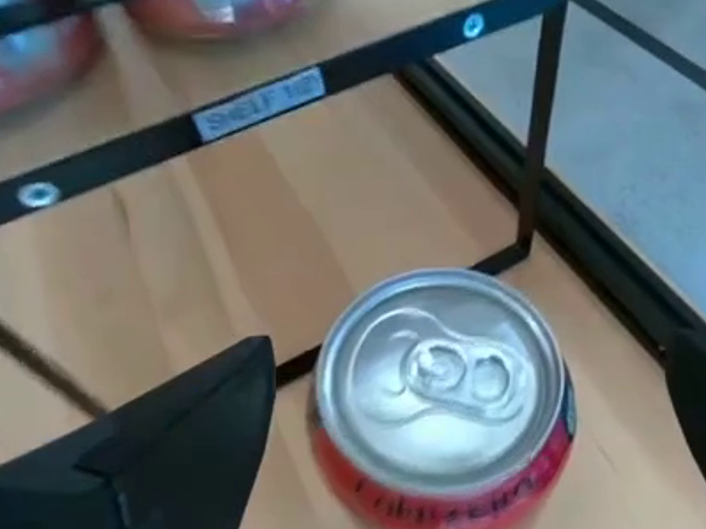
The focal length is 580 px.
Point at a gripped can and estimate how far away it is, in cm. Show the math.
Pixel: (443, 397)
Edges: (342, 315), (538, 510)
Apparent span = sqrt((538 - 342)^2 + (510 - 315)^2) = 276 px
Physical span: about 6.0 cm
Depth = focal length * physical span / apparent span = 580 * 6.0 / 276 = 12.6 cm
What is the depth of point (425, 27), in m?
0.17
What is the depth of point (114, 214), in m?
0.33
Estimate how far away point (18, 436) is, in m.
0.26
